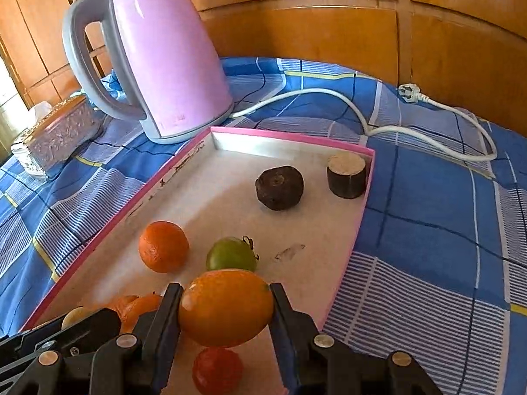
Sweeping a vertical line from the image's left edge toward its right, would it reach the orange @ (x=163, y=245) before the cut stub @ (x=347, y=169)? Yes
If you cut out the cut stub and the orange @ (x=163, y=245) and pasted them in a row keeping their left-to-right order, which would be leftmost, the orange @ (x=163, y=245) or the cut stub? The orange
